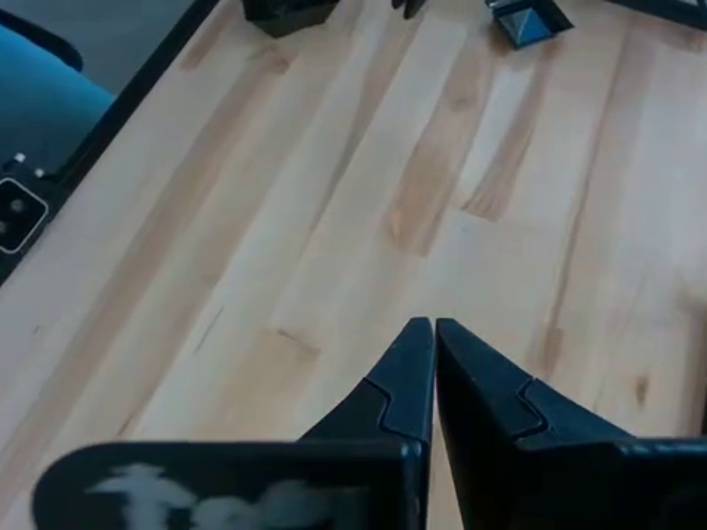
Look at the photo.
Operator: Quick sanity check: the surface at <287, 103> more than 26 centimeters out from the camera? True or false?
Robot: True.
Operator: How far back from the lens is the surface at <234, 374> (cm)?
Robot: It's about 33.1 centimeters away.
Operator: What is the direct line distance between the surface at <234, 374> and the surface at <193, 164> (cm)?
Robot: Somewhere around 17.5 centimeters.
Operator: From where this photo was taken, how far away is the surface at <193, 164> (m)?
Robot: 0.396 meters, roughly.
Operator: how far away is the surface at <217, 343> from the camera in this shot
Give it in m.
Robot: The surface at <217, 343> sits about 0.340 meters away.
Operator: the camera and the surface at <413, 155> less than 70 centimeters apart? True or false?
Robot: True.
